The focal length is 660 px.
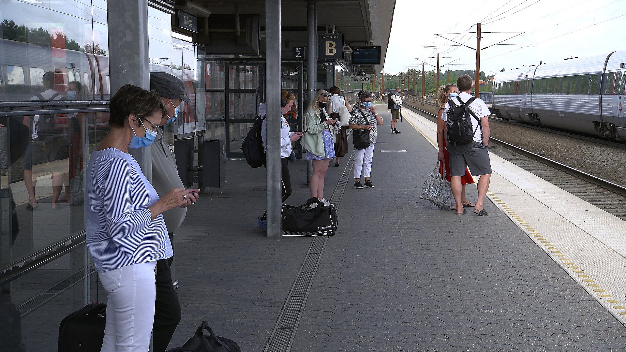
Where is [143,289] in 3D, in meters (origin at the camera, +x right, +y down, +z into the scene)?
(-0.73, 0.49, 2.83)

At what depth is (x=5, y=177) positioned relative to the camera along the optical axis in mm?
3785

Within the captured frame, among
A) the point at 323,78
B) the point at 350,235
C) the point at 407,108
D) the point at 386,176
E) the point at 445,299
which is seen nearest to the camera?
the point at 445,299

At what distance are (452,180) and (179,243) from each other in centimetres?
384

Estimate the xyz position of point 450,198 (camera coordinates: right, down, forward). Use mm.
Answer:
(1930, 308, 9273)

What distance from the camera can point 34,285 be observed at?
4141 mm

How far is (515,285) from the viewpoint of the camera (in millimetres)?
5598

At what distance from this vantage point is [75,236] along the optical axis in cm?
481

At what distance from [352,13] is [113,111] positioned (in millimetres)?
12922

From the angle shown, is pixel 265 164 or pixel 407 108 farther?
pixel 407 108

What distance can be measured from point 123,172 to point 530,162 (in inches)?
609

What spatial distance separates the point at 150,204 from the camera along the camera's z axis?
2.83m

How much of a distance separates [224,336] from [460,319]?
5.51 ft

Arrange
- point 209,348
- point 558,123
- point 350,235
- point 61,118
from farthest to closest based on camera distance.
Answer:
point 558,123 > point 350,235 > point 61,118 > point 209,348

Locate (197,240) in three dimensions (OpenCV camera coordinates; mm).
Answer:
(-1283, 717, 7328)

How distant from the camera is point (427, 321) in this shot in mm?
4703

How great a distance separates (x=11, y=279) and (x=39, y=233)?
56 cm

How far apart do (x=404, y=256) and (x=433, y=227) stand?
1554mm

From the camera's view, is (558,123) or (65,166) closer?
(65,166)

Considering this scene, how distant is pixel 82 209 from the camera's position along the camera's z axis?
16.3 feet

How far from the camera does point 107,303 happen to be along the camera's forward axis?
9.59 feet

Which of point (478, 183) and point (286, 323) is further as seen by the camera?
point (478, 183)

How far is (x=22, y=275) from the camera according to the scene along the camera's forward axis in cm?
395
